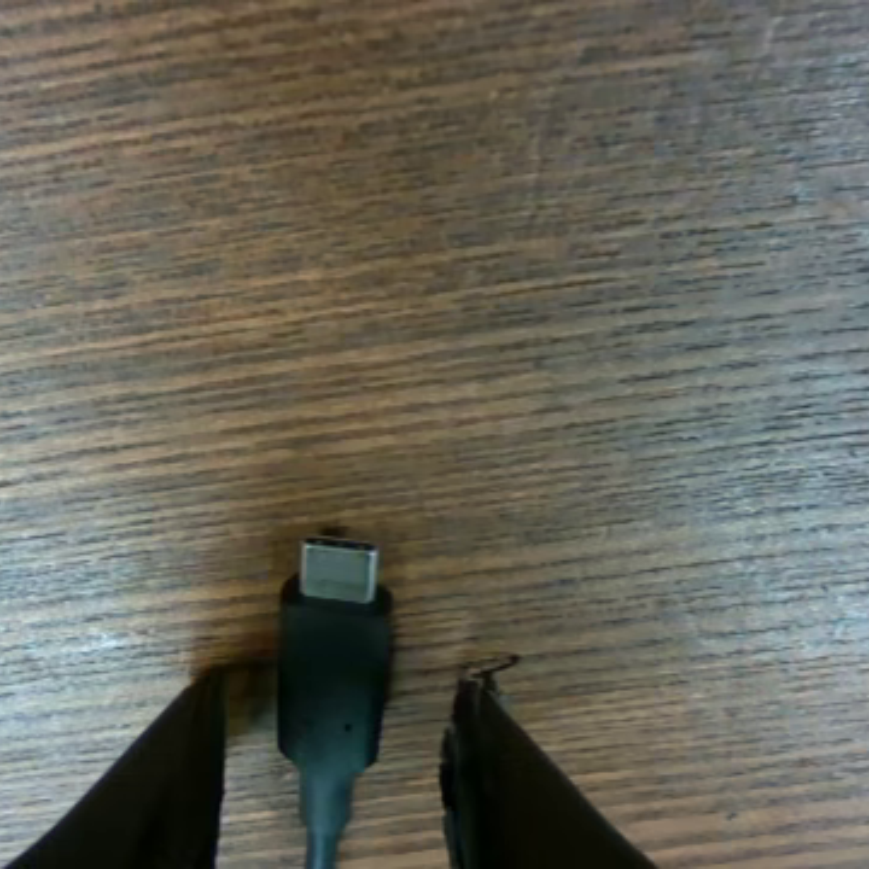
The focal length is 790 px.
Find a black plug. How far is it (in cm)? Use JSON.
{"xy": [336, 631], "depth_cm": 8.5}
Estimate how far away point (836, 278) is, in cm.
7.6
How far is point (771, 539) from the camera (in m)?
0.088
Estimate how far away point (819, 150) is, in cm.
7.2
